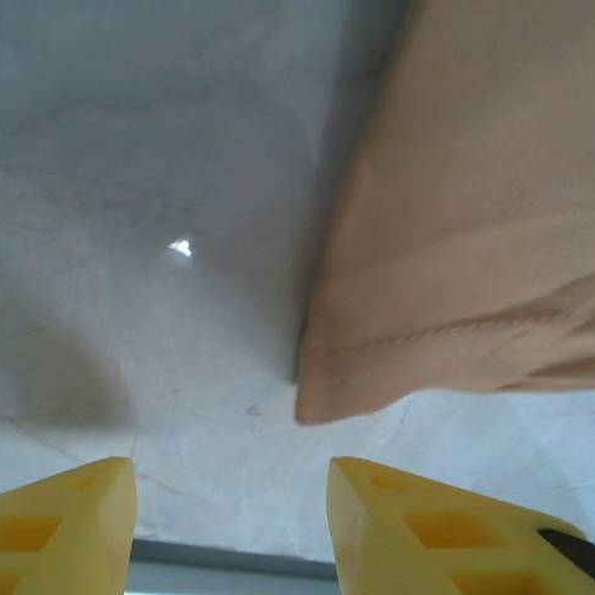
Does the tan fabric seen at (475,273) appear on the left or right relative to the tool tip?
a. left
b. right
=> b
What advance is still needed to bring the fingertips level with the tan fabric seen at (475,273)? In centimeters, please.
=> 1.7 cm
